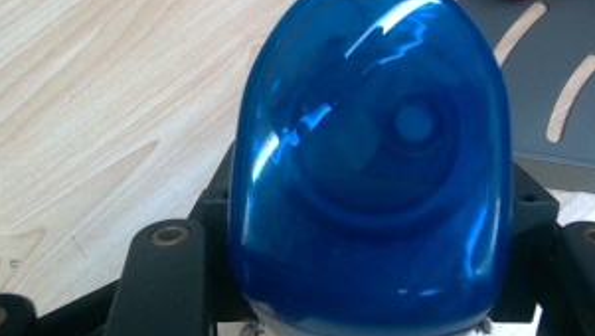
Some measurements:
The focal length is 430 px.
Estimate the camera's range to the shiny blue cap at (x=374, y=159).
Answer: about 3 inches
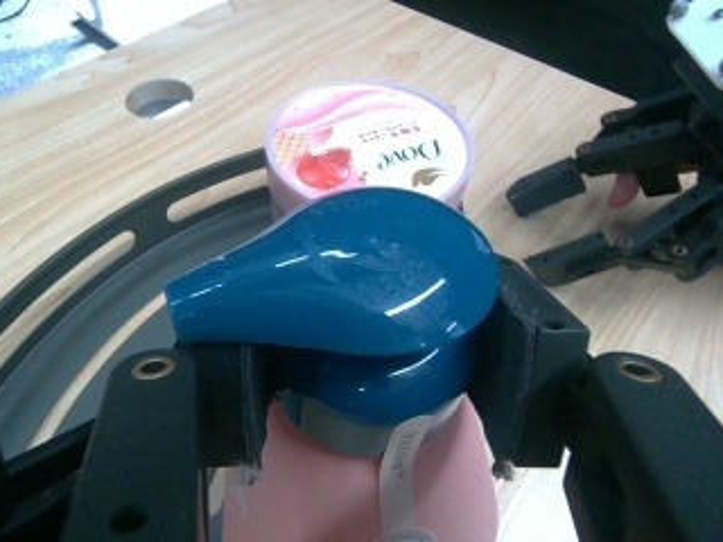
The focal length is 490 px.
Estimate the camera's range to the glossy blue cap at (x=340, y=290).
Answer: about 3 inches
